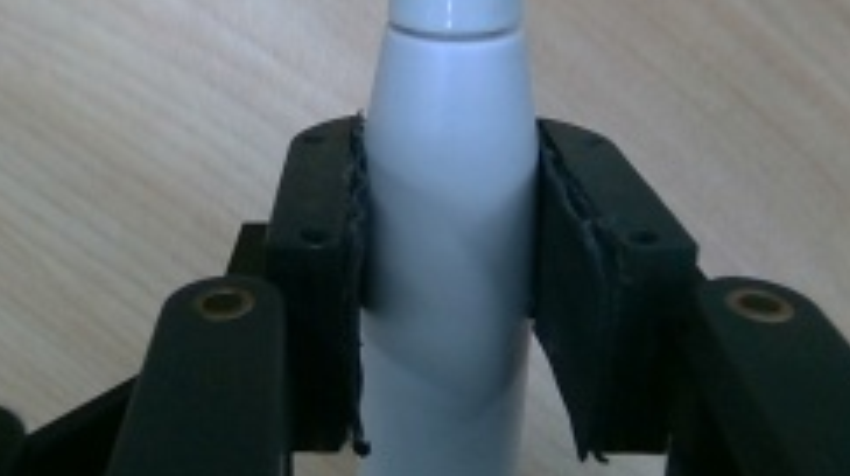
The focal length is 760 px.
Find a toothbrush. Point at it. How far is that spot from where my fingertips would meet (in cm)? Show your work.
Where the fingertips would meet: pixel (440, 176), depth ≈ 11.2 cm
Toothbrush: pixel (449, 117), depth ≈ 8.5 cm
Ahead = object depth - fingertip depth = 8.5 - 11.2 = -2.7 cm
Right of the fingertips ≈ -0.1 cm
Down from the fingertips ≈ -0.8 cm
Straight-line distance = √(ahead² + right² + down²) = √((-2.7)² + (-0.1)² + (-0.8)²) = 2.8 cm
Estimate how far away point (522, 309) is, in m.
0.096
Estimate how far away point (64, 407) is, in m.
0.179
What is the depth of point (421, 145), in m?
0.086
